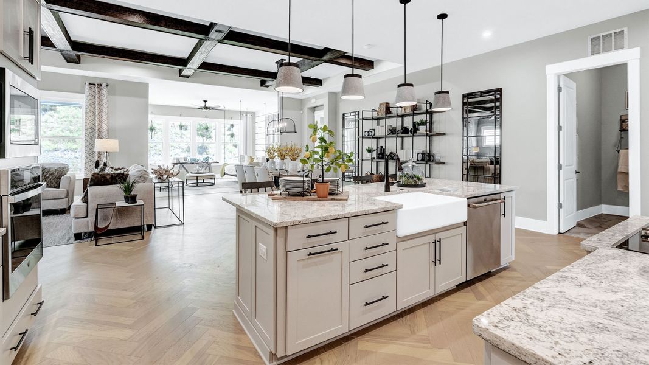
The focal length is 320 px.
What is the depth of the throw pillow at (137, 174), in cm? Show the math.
Edges: (128, 173), (149, 173)
Physical size ~ 31.6 cm
Apparent size = 149 - 128 = 21 px
Depth = focal length * physical size / apparent size = 320 * 31.6 / 21 = 481.5 cm
